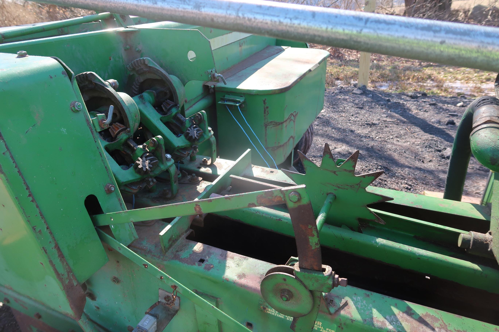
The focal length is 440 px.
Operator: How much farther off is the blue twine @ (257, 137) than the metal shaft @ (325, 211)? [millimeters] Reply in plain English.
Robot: The blue twine @ (257, 137) sits 484 mm further back.
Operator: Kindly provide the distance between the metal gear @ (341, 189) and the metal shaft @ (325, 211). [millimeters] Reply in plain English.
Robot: Roughly 79 mm in a straight line.
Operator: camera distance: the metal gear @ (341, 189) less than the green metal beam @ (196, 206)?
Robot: no
